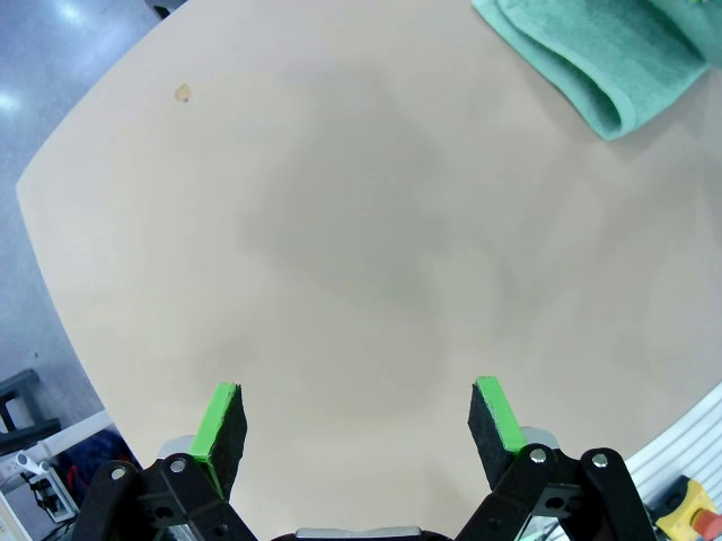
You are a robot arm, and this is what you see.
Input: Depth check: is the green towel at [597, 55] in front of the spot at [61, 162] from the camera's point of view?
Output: yes
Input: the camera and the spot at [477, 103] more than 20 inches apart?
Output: no
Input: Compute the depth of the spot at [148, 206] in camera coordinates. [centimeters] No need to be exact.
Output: 33 centimeters
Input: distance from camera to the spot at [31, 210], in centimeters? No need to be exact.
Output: 36 centimeters
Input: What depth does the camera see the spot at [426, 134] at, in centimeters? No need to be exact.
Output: 30 centimeters
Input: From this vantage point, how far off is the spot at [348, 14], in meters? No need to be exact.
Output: 0.30 meters
